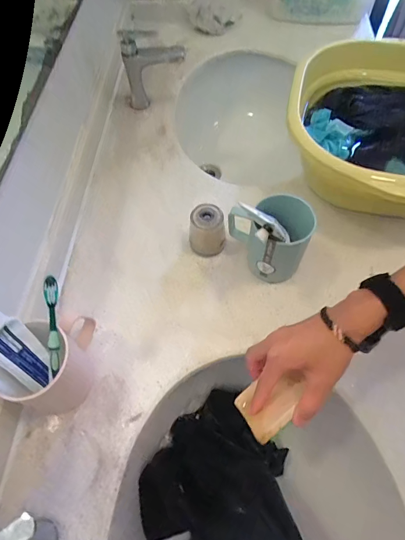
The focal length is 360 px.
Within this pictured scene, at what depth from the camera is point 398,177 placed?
0.456 m

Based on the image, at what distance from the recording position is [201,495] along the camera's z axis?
1.463 ft

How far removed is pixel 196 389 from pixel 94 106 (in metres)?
0.546

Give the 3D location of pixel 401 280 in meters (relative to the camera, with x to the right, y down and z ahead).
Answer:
(0.195, 0.011, 0.353)

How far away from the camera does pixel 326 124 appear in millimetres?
593

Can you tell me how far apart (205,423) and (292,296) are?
9.25 inches

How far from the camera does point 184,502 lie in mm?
453

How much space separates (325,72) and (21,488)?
0.765m

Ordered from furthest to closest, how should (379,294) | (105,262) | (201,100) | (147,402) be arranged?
1. (201,100)
2. (105,262)
3. (147,402)
4. (379,294)

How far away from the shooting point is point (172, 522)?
18.03 inches

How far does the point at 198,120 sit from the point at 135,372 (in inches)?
24.63

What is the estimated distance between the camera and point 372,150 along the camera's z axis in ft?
1.851

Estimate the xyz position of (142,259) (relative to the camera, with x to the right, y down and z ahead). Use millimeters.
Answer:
(-94, -16, 562)

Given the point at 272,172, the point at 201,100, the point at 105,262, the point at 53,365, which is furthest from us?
the point at 272,172

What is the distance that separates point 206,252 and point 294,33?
2.381ft

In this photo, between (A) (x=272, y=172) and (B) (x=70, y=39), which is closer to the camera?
(B) (x=70, y=39)

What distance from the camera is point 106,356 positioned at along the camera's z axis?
0.480m

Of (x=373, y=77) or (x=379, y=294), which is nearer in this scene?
(x=379, y=294)

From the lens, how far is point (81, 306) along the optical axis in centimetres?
52.0

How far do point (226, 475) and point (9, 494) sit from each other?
254 millimetres

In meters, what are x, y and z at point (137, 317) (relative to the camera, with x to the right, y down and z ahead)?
(-0.091, 0.067, 0.506)

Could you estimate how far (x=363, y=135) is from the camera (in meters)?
0.571

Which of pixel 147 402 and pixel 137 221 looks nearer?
pixel 147 402
